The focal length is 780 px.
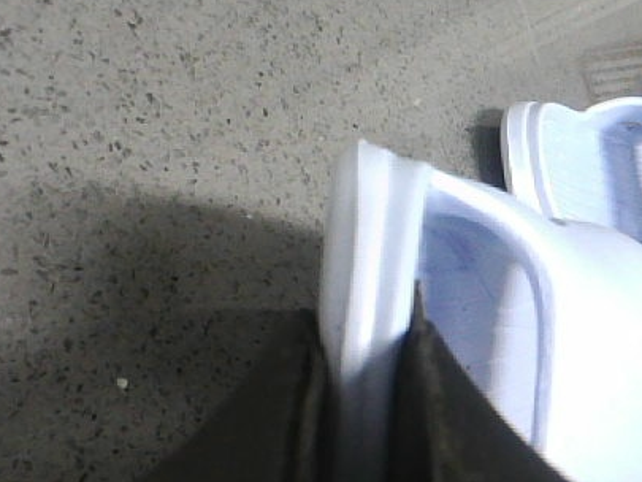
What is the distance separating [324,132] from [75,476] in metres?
0.15

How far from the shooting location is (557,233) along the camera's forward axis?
17.3 cm

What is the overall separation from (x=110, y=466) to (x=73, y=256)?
0.165ft

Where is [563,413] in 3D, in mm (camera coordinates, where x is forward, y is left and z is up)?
(165, -51, -36)

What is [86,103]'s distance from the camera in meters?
0.21

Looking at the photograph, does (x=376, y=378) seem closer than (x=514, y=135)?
Yes

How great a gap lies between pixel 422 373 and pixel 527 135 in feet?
0.91

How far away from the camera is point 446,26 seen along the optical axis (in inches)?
15.28

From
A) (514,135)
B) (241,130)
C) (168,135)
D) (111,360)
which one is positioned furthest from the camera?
(514,135)

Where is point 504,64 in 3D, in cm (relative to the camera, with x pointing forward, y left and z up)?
(43.0, -10.4, 10.0)

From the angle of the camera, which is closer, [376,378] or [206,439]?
[206,439]

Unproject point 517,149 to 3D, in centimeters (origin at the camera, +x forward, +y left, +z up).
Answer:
(35.4, -9.1, 4.2)

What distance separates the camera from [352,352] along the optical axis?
11.7 centimetres

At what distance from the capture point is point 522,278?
17.7cm

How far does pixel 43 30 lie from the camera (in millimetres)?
206

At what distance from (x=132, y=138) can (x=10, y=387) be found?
0.07 metres

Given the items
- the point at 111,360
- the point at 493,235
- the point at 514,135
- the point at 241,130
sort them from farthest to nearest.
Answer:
the point at 514,135 > the point at 241,130 > the point at 111,360 > the point at 493,235

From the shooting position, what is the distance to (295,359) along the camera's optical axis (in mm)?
108

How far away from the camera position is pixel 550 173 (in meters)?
0.36

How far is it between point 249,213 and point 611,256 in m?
0.11

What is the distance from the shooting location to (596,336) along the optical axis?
0.17m

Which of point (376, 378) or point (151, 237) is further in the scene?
point (151, 237)
